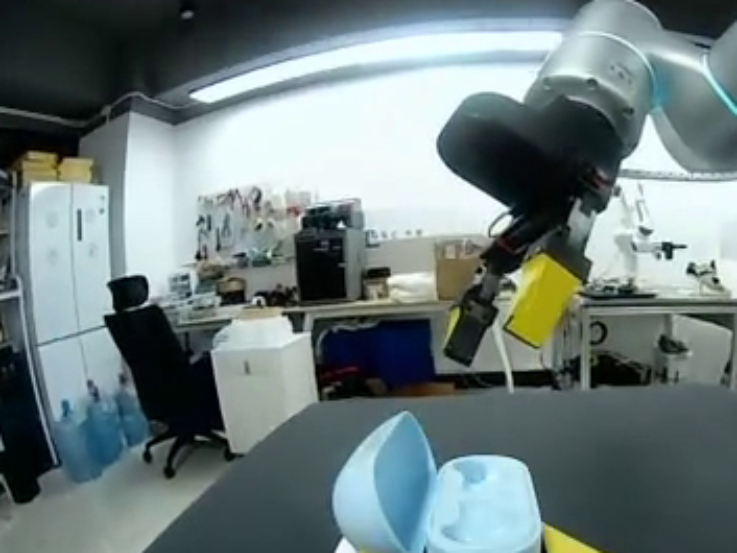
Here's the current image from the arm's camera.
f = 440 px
Q1. Find the distance between the pale blue earbud case at (485,545) and the camera.
A1. From the lens, the pale blue earbud case at (485,545) is about 6.5 centimeters away.

Q2. Find the distance between pixel (625,349) and the camera.
A2. From the lens, pixel (625,349) is about 264.8 centimeters away.

Q3. Find the distance between pixel (347,236) and the camera.
A3. From the lens, pixel (347,236) is about 277.8 centimeters away.

Q4. Find the distance between pixel (447,32) and the camera.
A4. From the lens, pixel (447,32) is about 253.2 centimeters away.

Q5. Find the distance between pixel (687,541) and the camera.
A5. From the lens, pixel (687,541) is about 20.9 centimeters away.

Q6. Find the distance between pixel (508,136) and the camera.
A6. From the lens, pixel (508,136) is about 24.6 centimeters away.

